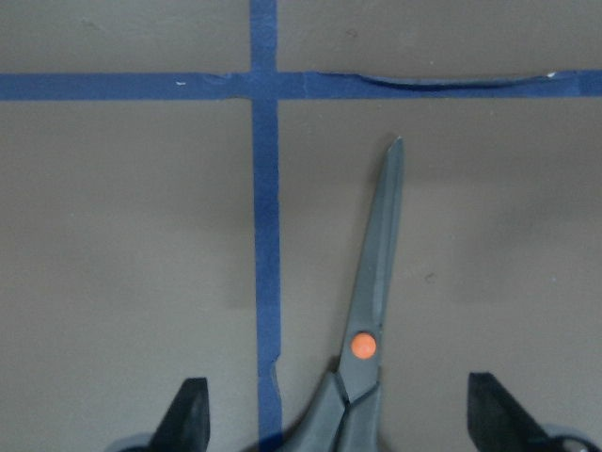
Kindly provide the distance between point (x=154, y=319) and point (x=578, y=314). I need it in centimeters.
17.5 cm
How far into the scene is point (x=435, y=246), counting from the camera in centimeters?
17.6 cm
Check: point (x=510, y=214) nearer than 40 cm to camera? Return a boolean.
True
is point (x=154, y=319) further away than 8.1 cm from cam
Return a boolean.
True
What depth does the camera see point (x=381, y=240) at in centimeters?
17.5 cm
